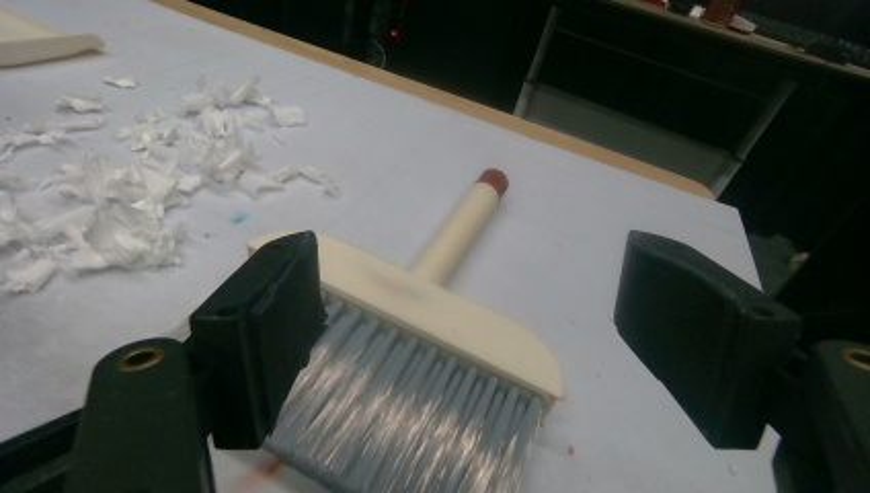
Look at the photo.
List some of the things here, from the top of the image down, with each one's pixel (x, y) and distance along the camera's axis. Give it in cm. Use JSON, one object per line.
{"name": "white paper scrap", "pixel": [113, 81], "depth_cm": 35.8}
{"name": "white paper scrap", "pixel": [245, 93], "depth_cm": 37.5}
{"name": "white paper scrap", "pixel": [206, 97], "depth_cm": 36.6}
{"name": "white paper scrap", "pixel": [66, 103], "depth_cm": 31.5}
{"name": "white paper scrap", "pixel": [286, 116], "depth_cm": 36.8}
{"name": "white paper scrap", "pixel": [91, 122], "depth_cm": 30.8}
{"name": "white paper scrap", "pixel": [212, 122], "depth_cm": 33.7}
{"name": "white paper scrap", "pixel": [21, 140], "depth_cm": 27.2}
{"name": "white paper scrap", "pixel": [310, 173], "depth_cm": 31.3}
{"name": "white paper scrap", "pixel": [253, 183], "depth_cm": 29.0}
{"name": "white paper scrap", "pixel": [187, 183], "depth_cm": 27.2}
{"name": "white paper scrap", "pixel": [44, 231], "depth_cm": 22.2}
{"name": "white paper scrap", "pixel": [85, 257], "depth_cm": 21.5}
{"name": "white paper scrap", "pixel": [31, 276], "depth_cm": 20.1}

